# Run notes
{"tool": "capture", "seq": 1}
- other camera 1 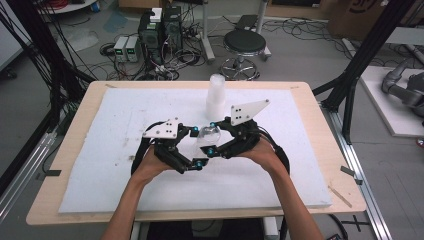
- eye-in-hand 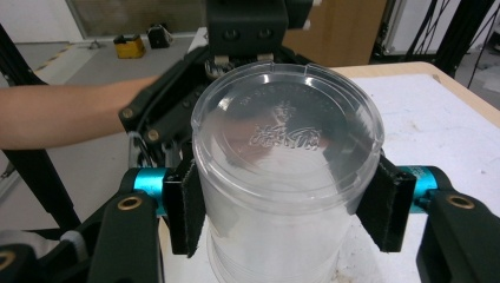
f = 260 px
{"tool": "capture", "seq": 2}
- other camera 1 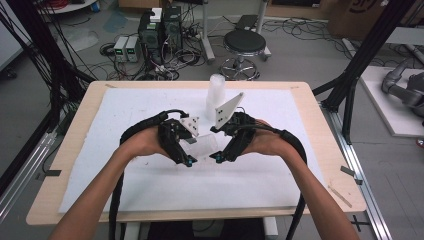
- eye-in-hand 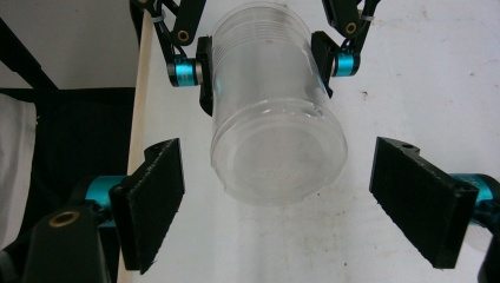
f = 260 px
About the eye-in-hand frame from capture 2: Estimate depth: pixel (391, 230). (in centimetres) About 25.6 centimetres.
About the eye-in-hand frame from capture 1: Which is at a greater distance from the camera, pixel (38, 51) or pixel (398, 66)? Pixel (38, 51).
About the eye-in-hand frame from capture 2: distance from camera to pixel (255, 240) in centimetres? About 24.5 centimetres.
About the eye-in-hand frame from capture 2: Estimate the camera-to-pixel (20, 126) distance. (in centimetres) About 37.9 centimetres.
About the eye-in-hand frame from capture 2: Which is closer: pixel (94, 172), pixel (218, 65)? Pixel (218, 65).
